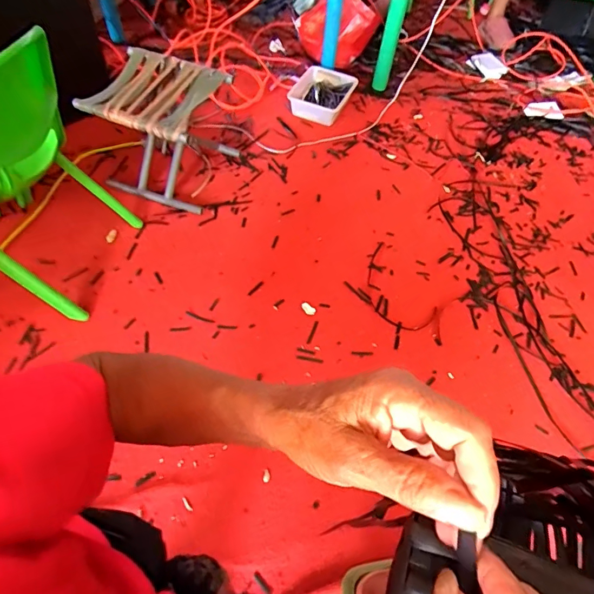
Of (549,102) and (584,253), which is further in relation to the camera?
(549,102)

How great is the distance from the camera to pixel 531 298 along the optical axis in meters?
1.15

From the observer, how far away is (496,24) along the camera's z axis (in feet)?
6.80

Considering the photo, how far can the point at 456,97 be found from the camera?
1784mm

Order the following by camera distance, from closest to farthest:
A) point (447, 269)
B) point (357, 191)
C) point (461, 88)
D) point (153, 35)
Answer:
point (447, 269), point (357, 191), point (461, 88), point (153, 35)

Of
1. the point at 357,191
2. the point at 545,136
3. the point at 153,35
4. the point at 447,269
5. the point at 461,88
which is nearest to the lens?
the point at 447,269

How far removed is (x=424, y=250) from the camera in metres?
1.24

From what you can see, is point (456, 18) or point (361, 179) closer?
point (361, 179)

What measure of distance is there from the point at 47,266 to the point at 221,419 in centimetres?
106.1

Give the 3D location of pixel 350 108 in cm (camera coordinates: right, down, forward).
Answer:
(21.7, -75.9, 166.8)

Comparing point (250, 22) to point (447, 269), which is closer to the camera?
point (447, 269)

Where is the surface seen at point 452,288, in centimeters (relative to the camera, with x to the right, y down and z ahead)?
(43.4, -2.5, 115.7)

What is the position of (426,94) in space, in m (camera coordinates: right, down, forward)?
(0.562, -0.879, 1.805)

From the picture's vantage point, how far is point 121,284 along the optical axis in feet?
3.61

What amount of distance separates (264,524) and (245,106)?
4.898 feet

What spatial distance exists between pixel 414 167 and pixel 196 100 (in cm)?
77.1

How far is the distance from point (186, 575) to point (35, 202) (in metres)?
1.21

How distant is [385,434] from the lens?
0.631 ft

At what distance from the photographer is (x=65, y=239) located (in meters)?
1.20

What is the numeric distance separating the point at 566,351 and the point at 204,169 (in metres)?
1.19

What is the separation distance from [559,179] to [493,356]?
2.896 ft

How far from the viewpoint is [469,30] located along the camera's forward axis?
2.17 m

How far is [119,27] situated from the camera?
1.99 m
